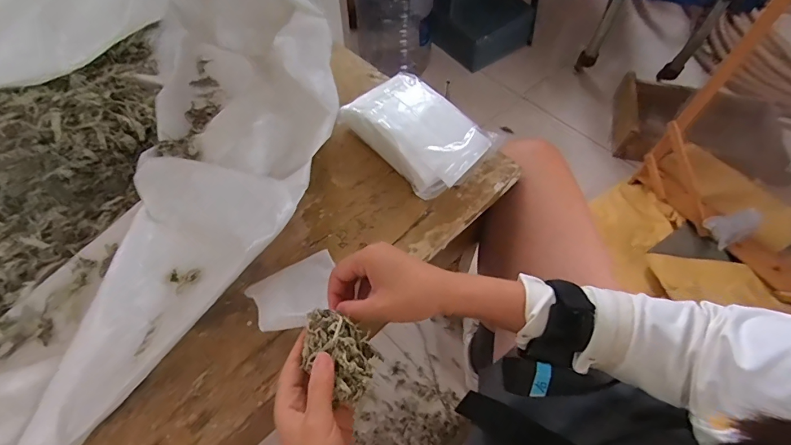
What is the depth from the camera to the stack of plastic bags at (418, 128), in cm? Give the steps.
Edges: (372, 88), (465, 175)
Real size parallel to the image plane ≈ 15.9 cm
Size in the image = √((465 - 372)² + (175 - 88)²) = 127 px
Focal length ≈ 420 px
Distance = focal length · real size / size in the image = 420 · 15.9 / 127 = 52.6 cm
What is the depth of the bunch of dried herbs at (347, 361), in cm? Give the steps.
Edges: (307, 317), (368, 387)
Real size parallel to the image plane ≈ 7.3 cm
Size in the image = √((368 - 307)² + (387 - 317)²) = 93 px
Distance = focal length · real size / size in the image = 420 · 7.3 / 93 = 33.0 cm
